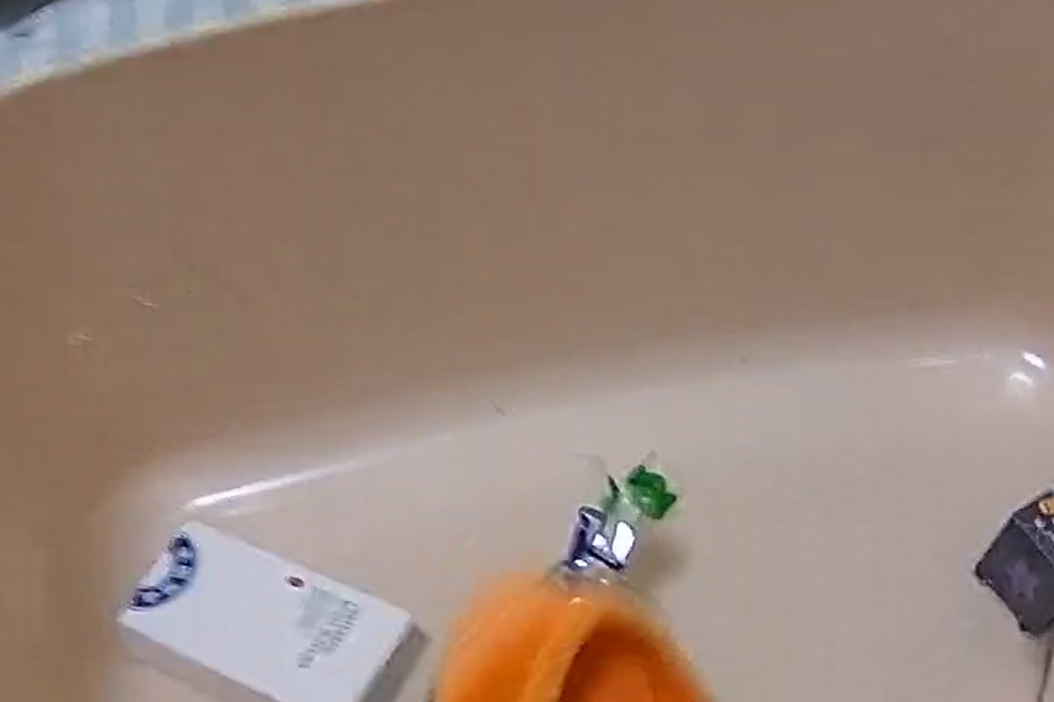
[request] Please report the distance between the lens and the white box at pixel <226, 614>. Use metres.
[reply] About 0.230 metres.
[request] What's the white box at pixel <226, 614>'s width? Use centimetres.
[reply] About 3.3 centimetres.
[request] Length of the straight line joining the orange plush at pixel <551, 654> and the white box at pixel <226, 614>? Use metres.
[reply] About 0.104 metres.
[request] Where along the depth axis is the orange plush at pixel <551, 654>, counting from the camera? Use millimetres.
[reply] About 149 millimetres.
